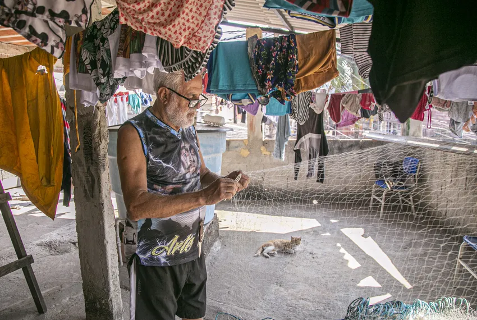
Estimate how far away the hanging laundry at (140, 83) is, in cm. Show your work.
Endpoints: (123, 83), (153, 88)
Actual span ~ 26.2 cm
Span in pixels = sqrt((153 - 123)**2 + (88 - 83)**2) = 30 px
Focal length ~ 300 px
Depth = focal length * actual span / span in pixels = 300 * 26.2 / 30 = 262.0 cm
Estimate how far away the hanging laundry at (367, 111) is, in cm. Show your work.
Endpoints: (360, 113), (377, 110)
Actual span ~ 31.4 cm
Span in pixels = sqrt((377 - 360)**2 + (113 - 110)**2) = 17 px
Depth = focal length * actual span / span in pixels = 300 * 31.4 / 17 = 554.1 cm
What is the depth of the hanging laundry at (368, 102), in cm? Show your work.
Endpoints: (367, 92), (367, 109)
Actual span ~ 28.1 cm
Span in pixels = 109 - 92 = 17 px
Depth = focal length * actual span / span in pixels = 300 * 28.1 / 17 = 495.9 cm
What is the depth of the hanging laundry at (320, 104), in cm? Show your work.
Endpoints: (322, 92), (316, 113)
Actual span ~ 35.7 cm
Span in pixels = sqrt((322 - 316)**2 + (113 - 92)**2) = 22 px
Depth = focal length * actual span / span in pixels = 300 * 35.7 / 22 = 486.8 cm
